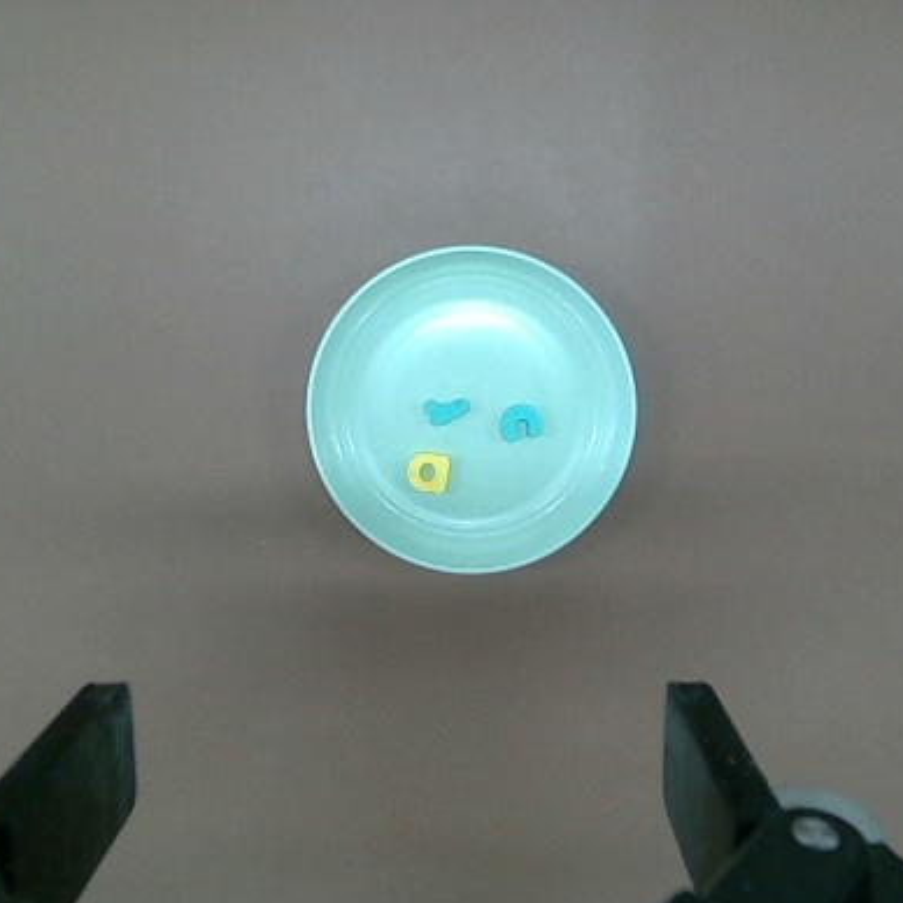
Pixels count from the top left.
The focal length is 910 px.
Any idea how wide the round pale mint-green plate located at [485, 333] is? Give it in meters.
0.197 meters or so.
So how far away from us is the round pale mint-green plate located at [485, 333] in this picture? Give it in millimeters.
Its depth is about 559 millimeters.
